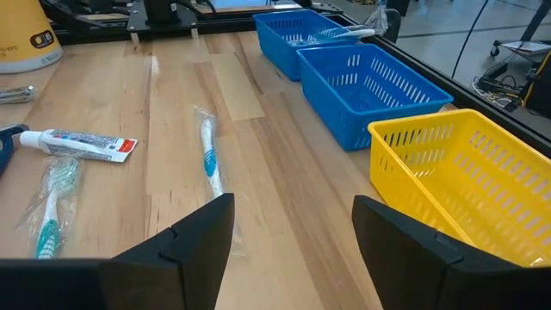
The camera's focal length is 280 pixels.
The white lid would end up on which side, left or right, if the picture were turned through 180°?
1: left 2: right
2
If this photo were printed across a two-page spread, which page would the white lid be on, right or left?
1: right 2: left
2
